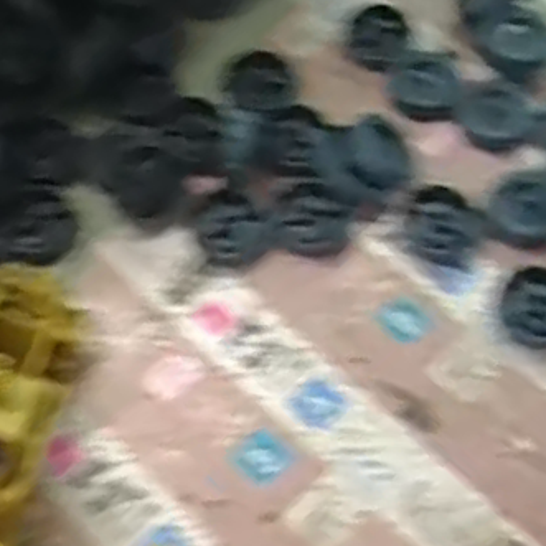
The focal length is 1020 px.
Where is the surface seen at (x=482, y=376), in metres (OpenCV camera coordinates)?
(0.094, 0.047, 0.474)

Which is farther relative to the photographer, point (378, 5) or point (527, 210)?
point (378, 5)

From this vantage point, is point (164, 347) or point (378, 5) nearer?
point (164, 347)

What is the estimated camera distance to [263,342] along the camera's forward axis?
48.1 cm

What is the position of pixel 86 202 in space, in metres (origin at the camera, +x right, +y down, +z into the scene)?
(-0.093, -0.035, 0.506)

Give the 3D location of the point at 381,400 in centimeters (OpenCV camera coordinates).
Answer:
(4.8, 5.7, 46.8)

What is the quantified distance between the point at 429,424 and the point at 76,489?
0.518ft

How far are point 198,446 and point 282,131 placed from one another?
17.2 centimetres

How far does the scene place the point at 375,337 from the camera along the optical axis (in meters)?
0.482

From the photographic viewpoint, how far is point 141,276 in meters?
0.494

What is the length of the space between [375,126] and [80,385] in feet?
0.619

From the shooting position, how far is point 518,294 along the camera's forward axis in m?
0.483

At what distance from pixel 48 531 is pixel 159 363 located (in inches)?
3.50

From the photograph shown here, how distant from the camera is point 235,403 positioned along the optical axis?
0.465 m

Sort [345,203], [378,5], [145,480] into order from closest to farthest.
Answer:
[145,480] < [345,203] < [378,5]

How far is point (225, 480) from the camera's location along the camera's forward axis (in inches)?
17.67

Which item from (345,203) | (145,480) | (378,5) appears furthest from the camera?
(378,5)

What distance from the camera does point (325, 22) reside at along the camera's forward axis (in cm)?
56.1

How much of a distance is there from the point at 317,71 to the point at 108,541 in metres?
0.267

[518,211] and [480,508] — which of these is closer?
[480,508]

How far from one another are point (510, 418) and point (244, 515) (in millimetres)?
126

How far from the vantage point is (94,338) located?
18.57 inches

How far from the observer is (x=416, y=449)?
458 millimetres
